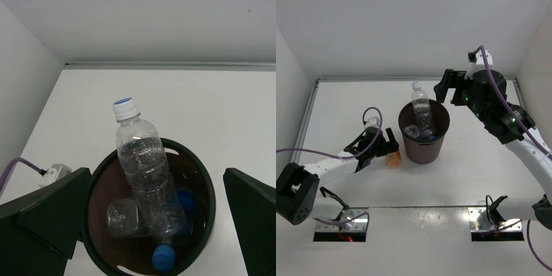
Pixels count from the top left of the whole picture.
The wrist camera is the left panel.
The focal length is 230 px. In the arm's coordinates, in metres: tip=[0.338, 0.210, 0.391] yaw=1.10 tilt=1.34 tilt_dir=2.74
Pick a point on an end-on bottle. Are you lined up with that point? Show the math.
End-on bottle: pixel (123, 217)
Going straight down, the gripper lands at: (213, 230)
Error right in the image ≈ -0.121 m
Error up in the image ≈ 0.007 m
Image right, in the arm's axes = (cos(yaw), sin(yaw)) = (cos(1.10), sin(1.10)) = (0.454, 0.891)
Image up, in the arm's axes = (-sin(yaw), cos(yaw)) = (-0.891, 0.454)
Move = error right · image right + error up · image up = -0.121 · (0.454, 0.891) + 0.007 · (-0.891, 0.454) = (-0.061, -0.105) m
Target = tip + move = (0.338, 0.210) + (-0.061, -0.105) = (0.277, 0.105) m
Length of the move = √((-0.061)² + (-0.105)²) = 0.121 m
Lined up (within 0.02 m)? 0.121 ≥ 0.02, so no
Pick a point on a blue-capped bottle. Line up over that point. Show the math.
Blue-capped bottle: pixel (163, 257)
Going straight down, the gripper lands at: (213, 230)
Error right in the image ≈ -0.054 m
Error up in the image ≈ -0.050 m
Image right, in the arm's axes = (cos(yaw), sin(yaw)) = (cos(1.10), sin(1.10)) = (0.454, 0.891)
Image up, in the arm's axes = (-sin(yaw), cos(yaw)) = (-0.891, 0.454)
Move = error right · image right + error up · image up = -0.054 · (0.454, 0.891) + (-0.050) · (-0.891, 0.454) = (0.020, -0.071) m
Target = tip + move = (0.338, 0.210) + (0.020, -0.071) = (0.358, 0.139) m
Length of the move = √(0.020² + (-0.071)²) = 0.074 m
Already lined up (within 0.02 m)? 0.074 ≥ 0.02, so no
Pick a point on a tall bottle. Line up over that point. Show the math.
Tall bottle: pixel (142, 172)
Going straight down, the gripper lands at: (213, 230)
Error right in the image ≈ -0.062 m
Error up in the image ≈ 0.051 m
Image right, in the arm's axes = (cos(yaw), sin(yaw)) = (cos(1.10), sin(1.10)) = (0.454, 0.891)
Image up, in the arm's axes = (-sin(yaw), cos(yaw)) = (-0.891, 0.454)
Move = error right · image right + error up · image up = -0.062 · (0.454, 0.891) + 0.051 · (-0.891, 0.454) = (-0.074, -0.032) m
Target = tip + move = (0.338, 0.210) + (-0.074, -0.032) = (0.264, 0.178) m
Length of the move = √((-0.074)² + (-0.032)²) = 0.081 m
Already lined up (within 0.02 m)? 0.081 ≥ 0.02, so no
